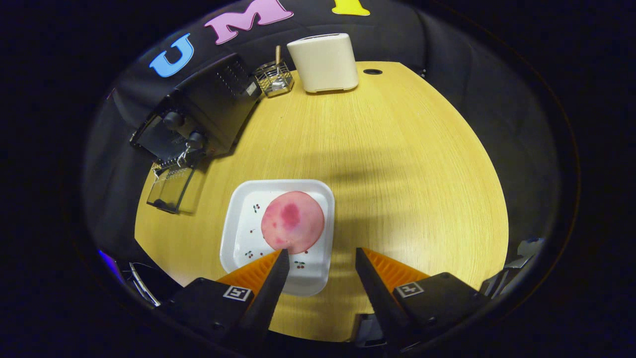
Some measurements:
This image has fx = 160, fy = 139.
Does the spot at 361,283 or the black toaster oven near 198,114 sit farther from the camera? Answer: the black toaster oven near 198,114
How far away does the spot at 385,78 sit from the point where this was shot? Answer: about 11.8 inches
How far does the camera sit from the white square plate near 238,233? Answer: about 8.1 inches
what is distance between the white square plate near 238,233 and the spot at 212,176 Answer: about 6.4 inches
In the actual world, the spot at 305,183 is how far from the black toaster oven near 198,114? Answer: about 8.7 inches
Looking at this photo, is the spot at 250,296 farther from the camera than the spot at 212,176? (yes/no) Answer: no
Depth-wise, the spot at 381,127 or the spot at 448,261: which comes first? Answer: the spot at 448,261
